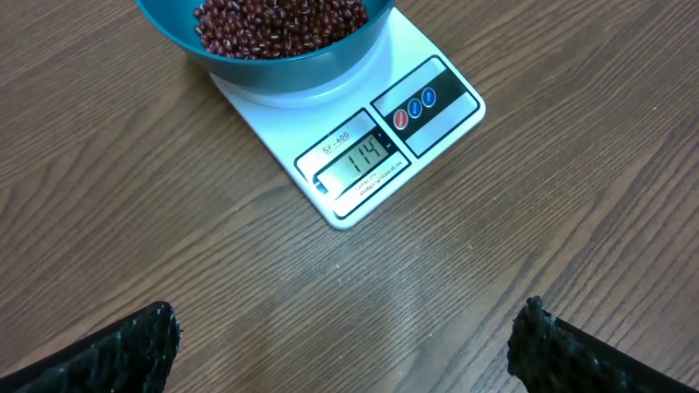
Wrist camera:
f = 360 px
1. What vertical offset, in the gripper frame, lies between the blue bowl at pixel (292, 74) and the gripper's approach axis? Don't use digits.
up five centimetres
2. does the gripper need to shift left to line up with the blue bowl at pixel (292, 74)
yes
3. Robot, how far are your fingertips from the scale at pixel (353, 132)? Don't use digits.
eighteen centimetres
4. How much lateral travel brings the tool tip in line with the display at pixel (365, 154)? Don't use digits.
right one centimetre
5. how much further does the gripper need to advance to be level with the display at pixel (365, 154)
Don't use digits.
eighteen centimetres
